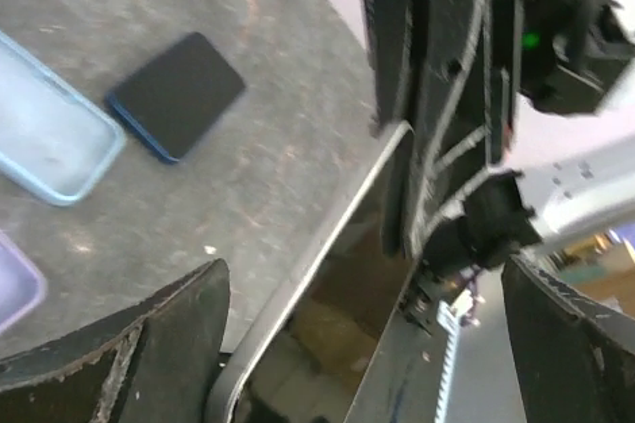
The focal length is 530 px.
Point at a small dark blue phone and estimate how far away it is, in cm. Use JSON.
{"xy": [174, 97], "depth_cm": 42.7}
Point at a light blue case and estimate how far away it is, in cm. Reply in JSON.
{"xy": [12, 112], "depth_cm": 32.4}
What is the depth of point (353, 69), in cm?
71.5
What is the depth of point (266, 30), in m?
0.590
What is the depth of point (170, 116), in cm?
41.7
